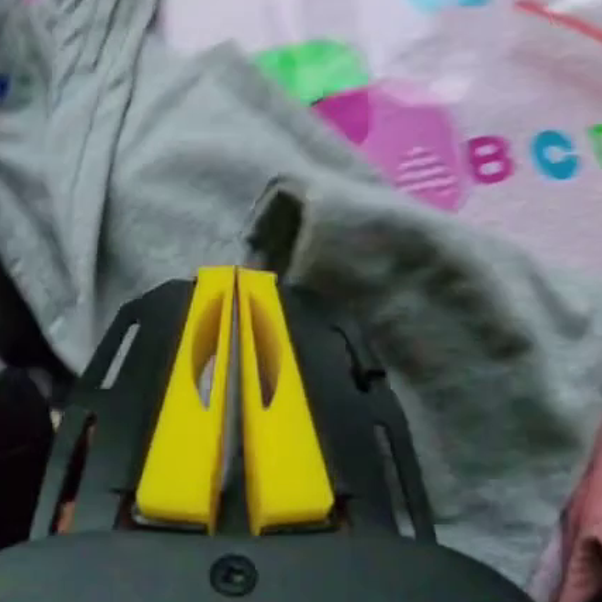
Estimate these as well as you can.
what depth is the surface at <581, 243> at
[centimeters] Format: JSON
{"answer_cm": 29.3}
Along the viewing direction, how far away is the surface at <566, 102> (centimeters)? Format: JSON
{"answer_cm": 30.1}
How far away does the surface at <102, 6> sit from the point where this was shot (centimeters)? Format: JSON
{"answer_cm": 34.6}
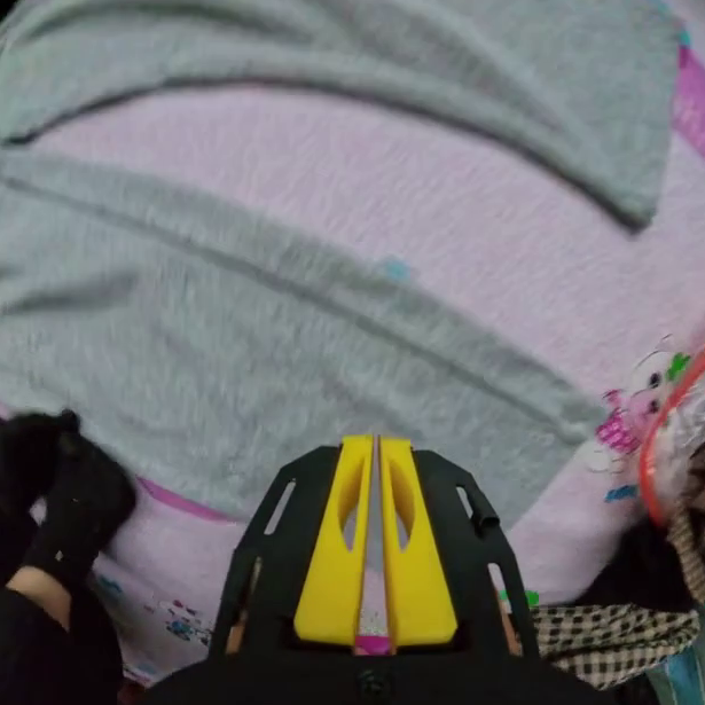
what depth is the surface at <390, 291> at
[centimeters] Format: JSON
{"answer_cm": 24.3}
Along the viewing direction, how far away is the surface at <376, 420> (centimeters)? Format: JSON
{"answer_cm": 27.5}
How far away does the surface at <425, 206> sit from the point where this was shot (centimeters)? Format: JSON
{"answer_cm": 22.3}
